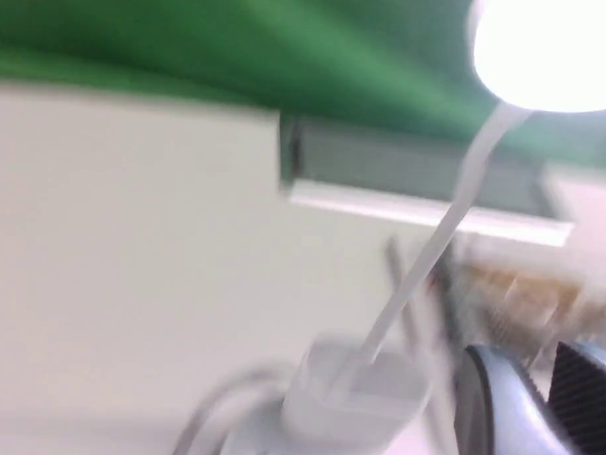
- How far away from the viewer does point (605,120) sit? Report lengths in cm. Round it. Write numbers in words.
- Sixty-two centimetres.
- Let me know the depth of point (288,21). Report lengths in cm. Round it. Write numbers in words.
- Fifty-three centimetres.
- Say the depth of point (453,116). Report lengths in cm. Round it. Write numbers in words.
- Fifty-nine centimetres.
